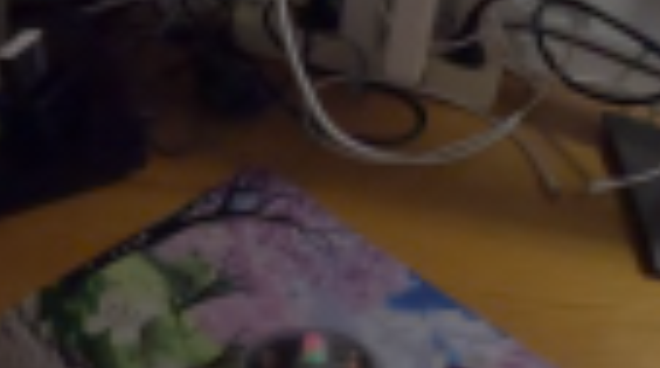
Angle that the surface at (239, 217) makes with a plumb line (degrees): 89
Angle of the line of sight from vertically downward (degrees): 49
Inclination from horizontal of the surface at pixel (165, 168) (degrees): 0
